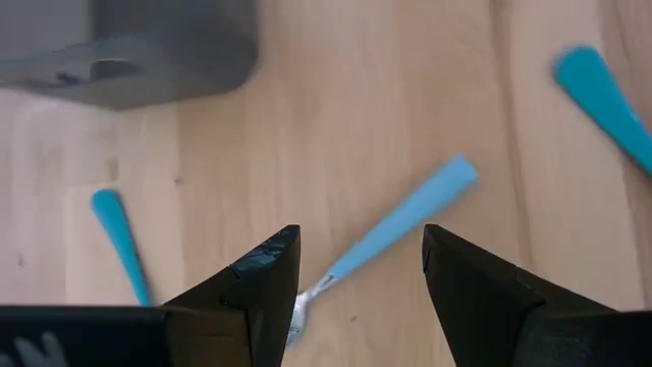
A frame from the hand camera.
If the wrist turned the camera away from the light-blue handle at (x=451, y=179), would it be turning right or left?
A) right B) left
=> B
A puck slides from the grey bin at (x=114, y=54) horizontally toward the right border of the image. Will it go over the image's central vertical line?
A) no B) yes
=> B
If the light-blue handle slid a bit rightward in the camera's view, would the room between it and the gripper become smaller or larger?
A) smaller B) larger
=> B
